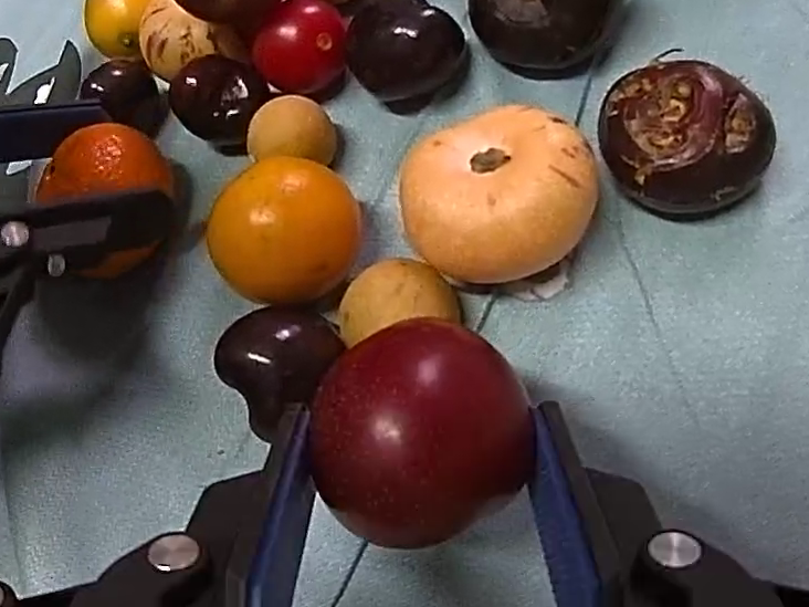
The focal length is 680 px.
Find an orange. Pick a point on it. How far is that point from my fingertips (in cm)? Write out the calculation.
Where the fingertips would meet: at (433, 439), depth ≈ 12.9 cm
Orange: at (284, 230), depth ≈ 15.3 cm
Forward = object depth - fingertip depth = 15.3 - 12.9 = 2.4 cm
Right of the fingertips ≈ -3.4 cm
Down from the fingertips ≈ -4.1 cm
Total distance = √(forward² + right² + down²) = √(2.4² + (-3.4)² + (-4.1)²) = 5.8 cm
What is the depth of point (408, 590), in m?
0.137
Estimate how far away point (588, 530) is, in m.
0.080
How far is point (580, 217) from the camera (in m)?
0.143
